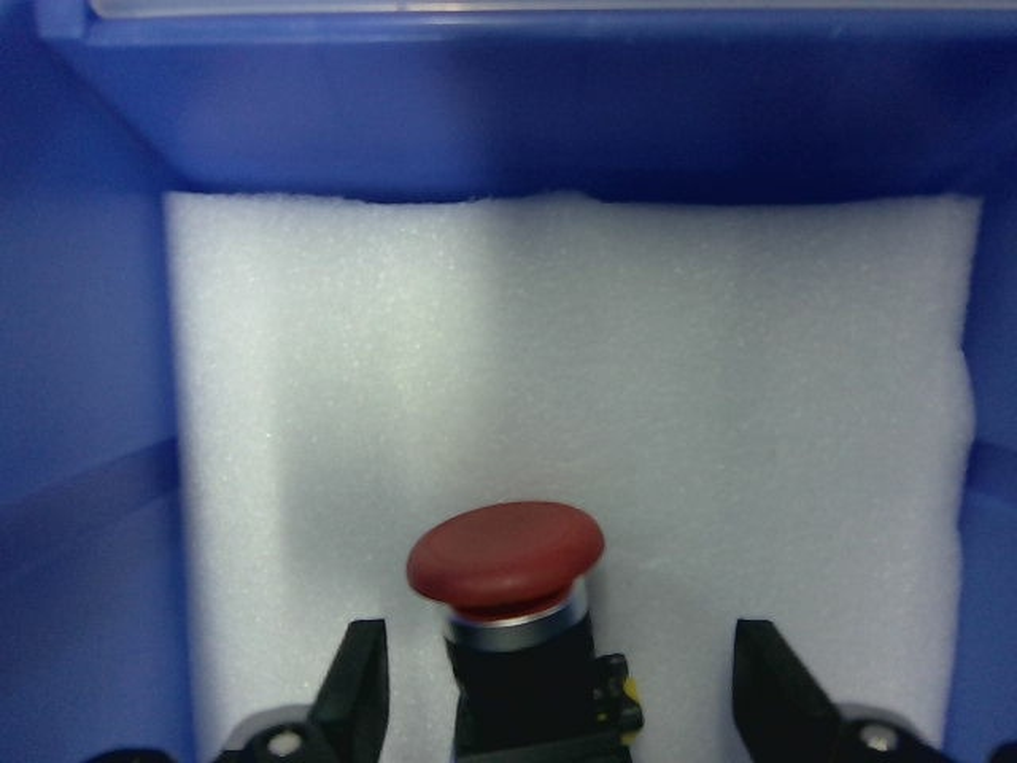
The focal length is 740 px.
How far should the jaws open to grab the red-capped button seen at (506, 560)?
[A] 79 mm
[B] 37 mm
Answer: B
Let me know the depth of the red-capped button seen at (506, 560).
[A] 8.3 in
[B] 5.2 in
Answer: B
